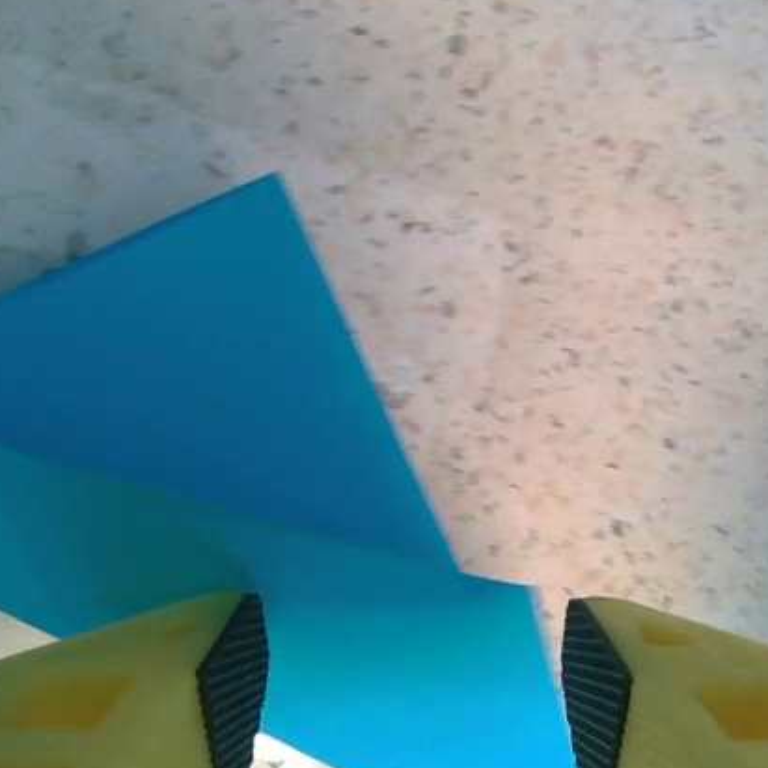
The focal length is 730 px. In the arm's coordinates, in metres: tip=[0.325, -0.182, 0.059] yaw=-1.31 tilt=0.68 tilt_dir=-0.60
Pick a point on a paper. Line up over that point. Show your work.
Paper: pixel (150, 429)
Spot straight below the gripper: (303, 551)
Gap right in the picture ≈ -0.026 m
Gap up in the picture ≈ 0.023 m
Picture right, in the arm's axes = (cos(yaw), sin(yaw)) = (cos(-1.31), sin(-1.31)) = (0.258, -0.966)
Picture up, in the arm's axes = (-sin(yaw), cos(yaw)) = (0.966, 0.258)
Move = gap right × picture right + gap up × picture up = -0.026 × (0.258, -0.966) + 0.023 × (0.966, 0.258) = (0.016, 0.031) m
New position = tip + move = (0.325, -0.182) + (0.016, 0.031) = (0.341, -0.151) m
Distance to move = √(0.016² + 0.031²) = 0.035 m
Lined up to begin with (within 0.02 m)? 0.035 ≥ 0.02, so no
